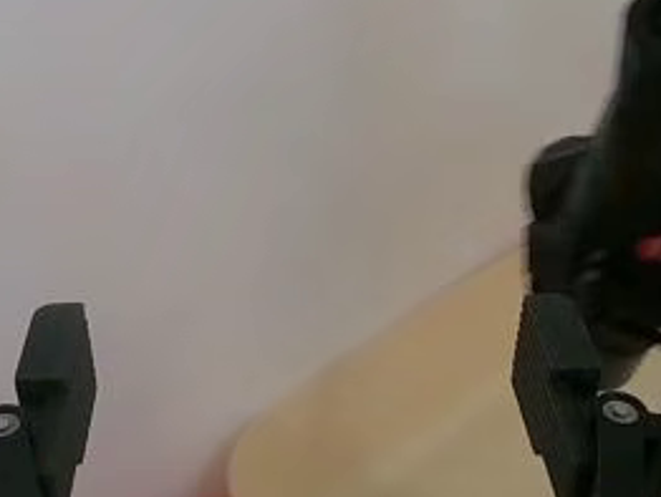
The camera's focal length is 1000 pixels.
From this vantage point, how far off is the surface at <591, 238>? Use centimeters. Use a full sentence. Answer: In this image, the depth of the surface at <591, 238> is roughly 28.4 centimetres.
What's the front-to-back distance from the surface at <39, 493> to the surface at <460, 359>, relative to the camera? Use centimeters. Use a full sentence. Answer: The surface at <460, 359> is more remote from the camera than the surface at <39, 493> by 43.6 centimetres.
camera to the surface at <450, 140> distance pls
Use centimeters. Use a full sentence. Answer: From where the picture was taken, the surface at <450, 140> is about 51.6 centimetres away.
the depth at the surface at <71, 114>? Use centimeters. Use a full sentence. Answer: From the lens, the surface at <71, 114> is about 35.2 centimetres away.
Not the pixel distance, the real one: how far is the surface at <71, 114> from the surface at <218, 240>? Use centimeters. Use a full sentence. Answer: The distance from the surface at <71, 114> to the surface at <218, 240> is 9.8 centimetres.
In this image, is the surface at <218, 240> over 28 centimetres away from the camera? (yes/no) Answer: yes
